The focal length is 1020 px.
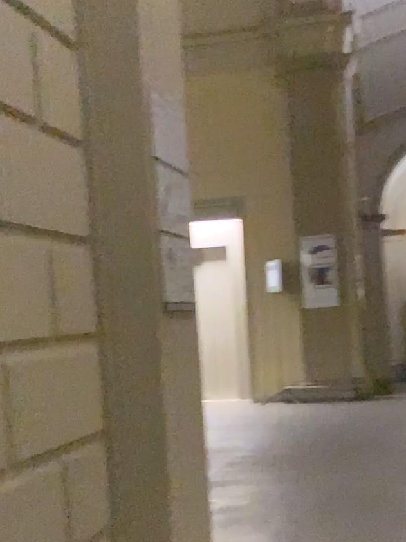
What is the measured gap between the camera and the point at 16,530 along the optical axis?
2.37 metres

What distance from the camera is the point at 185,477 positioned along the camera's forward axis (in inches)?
128

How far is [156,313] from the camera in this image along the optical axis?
3.23m

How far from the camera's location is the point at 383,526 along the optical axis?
484cm

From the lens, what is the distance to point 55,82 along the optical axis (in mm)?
2847

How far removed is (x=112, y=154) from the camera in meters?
3.16

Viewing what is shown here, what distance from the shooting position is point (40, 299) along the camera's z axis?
8.67ft

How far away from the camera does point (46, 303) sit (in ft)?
8.79

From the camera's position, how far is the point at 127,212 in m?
3.20
